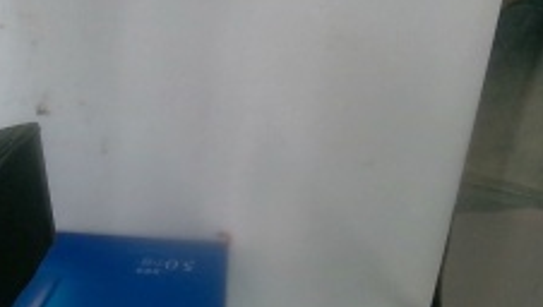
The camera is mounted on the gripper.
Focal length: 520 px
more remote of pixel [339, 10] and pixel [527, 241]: Pixel [527, 241].
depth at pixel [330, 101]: 12.1 inches.
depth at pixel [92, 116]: 11.9 inches.
